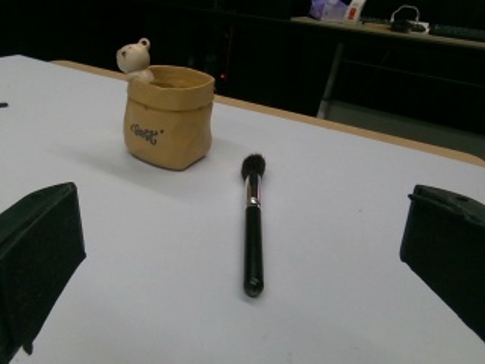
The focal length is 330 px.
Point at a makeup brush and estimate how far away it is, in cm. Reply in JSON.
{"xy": [253, 167], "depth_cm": 28.7}
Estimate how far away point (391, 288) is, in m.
0.200
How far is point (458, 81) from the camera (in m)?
1.342
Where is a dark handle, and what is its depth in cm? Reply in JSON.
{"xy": [253, 273], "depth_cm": 18.8}
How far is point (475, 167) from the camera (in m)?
0.361
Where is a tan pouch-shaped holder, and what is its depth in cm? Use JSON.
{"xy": [168, 108], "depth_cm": 27.1}
